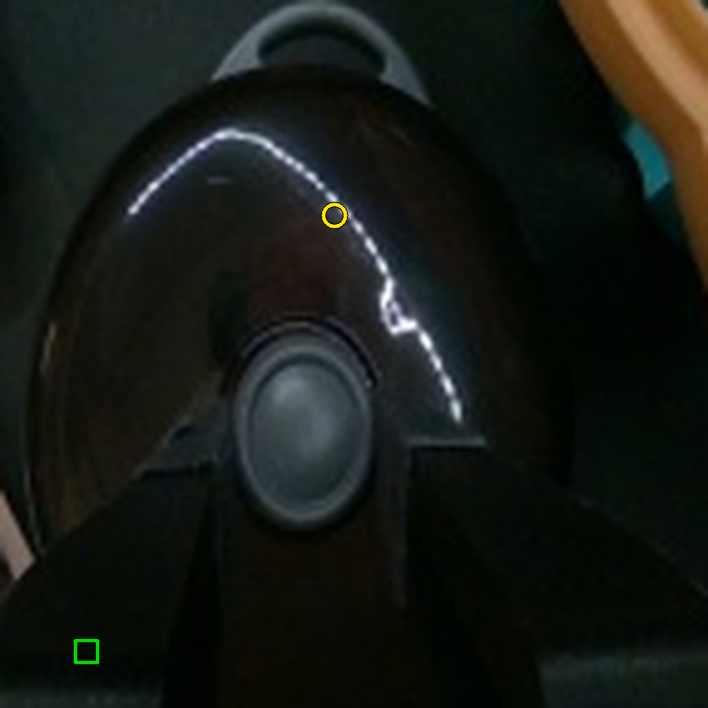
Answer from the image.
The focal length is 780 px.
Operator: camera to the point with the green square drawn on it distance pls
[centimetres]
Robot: 7.4 centimeters.
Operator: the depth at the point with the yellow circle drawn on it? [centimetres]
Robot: 15.4 centimeters.
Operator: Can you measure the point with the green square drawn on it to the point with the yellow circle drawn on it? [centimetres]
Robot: 9.3 centimeters.
